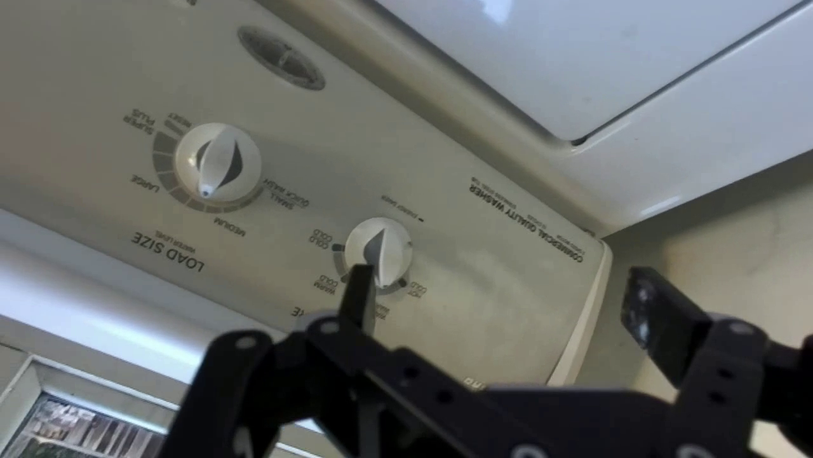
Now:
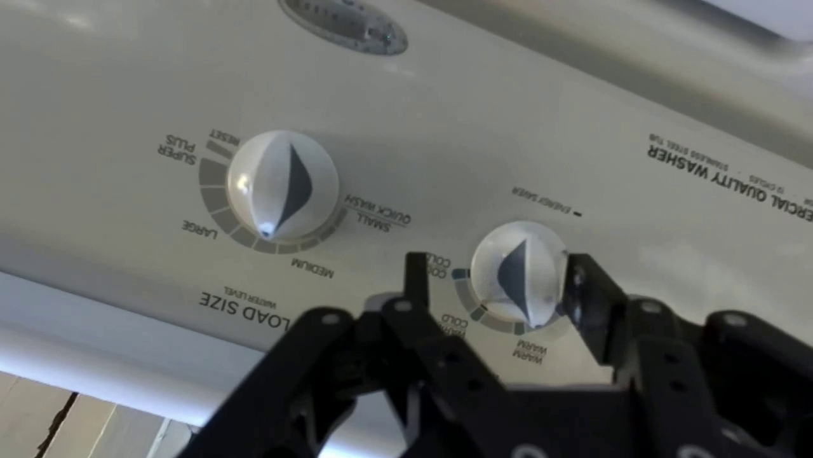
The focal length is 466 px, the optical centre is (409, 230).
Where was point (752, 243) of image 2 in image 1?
[525, 258]
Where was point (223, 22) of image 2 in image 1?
[194, 39]
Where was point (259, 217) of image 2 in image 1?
[204, 182]
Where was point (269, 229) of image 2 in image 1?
[209, 191]
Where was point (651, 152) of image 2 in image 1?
[472, 189]
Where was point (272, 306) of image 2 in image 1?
[192, 251]
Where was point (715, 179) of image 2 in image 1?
[507, 213]
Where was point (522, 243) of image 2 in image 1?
[381, 232]
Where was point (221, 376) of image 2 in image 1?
[144, 296]
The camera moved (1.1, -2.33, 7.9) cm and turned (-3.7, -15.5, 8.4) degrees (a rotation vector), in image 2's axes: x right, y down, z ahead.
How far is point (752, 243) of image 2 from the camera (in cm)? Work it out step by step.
Match in image 1: (525, 258)
Lens distortion: small
With the camera's turn undone = (525, 258) rotated by (3.7, 15.5, -8.4) degrees = (673, 200)
Disparity in x = 673 - 752 = -79 px
Pixels from centre = 673 - 409 = 264 px
Depth = (focal length * move right - pixels from centre * move ahead) / disparity = (466 * 1.1 - 264 * 7.9) / (-79) = (512.6 - 2085.6) / (-79) = -1573 / (-79) = 19.9 cm
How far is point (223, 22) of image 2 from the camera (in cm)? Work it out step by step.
Match in image 1: (194, 39)
Lens distortion: small
With the camera's turn undone = (194, 39) rotated by (3.7, 15.5, -8.4) degrees = (304, 45)
Disparity in x = 304 - 223 = 81 px
Pixels from centre = 304 - 409 = -105 px
Depth = (focal length * move right - pixels from centre * move ahead) / disparity = (466 * 1.1 - (-105) * 7.9) / 81 = (512.6 - (-829.5)) / 81 = 1342.1 / 81 = 16.6 cm
